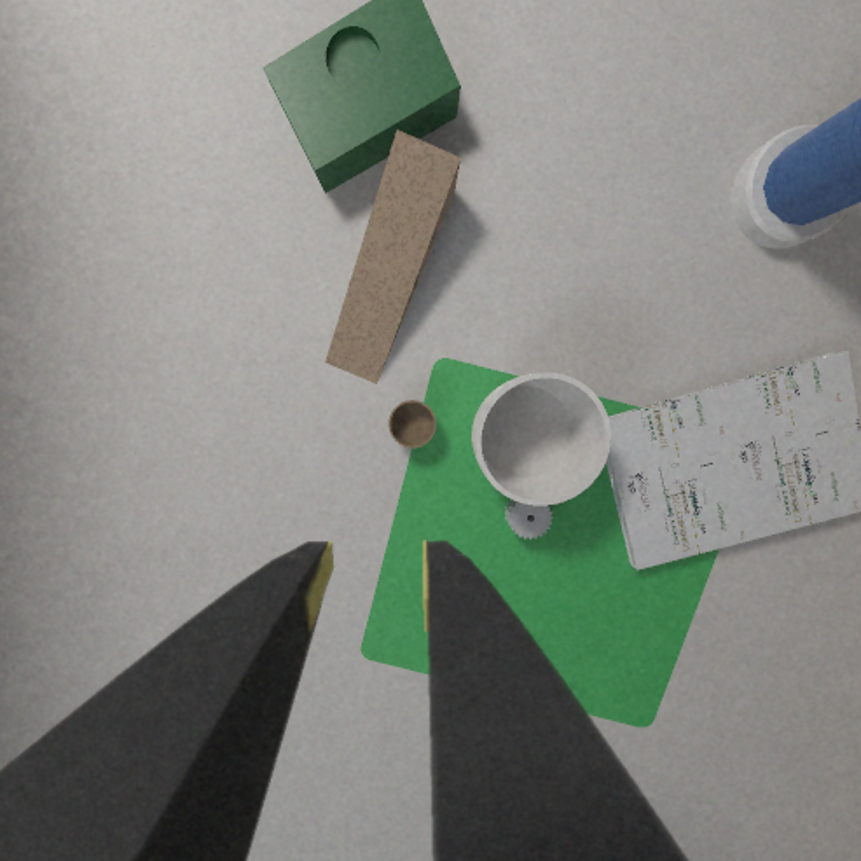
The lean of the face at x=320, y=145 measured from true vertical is 90°.
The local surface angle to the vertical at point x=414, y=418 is 90°.
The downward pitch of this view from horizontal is 85°.
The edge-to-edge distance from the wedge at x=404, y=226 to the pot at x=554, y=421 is 4 in.
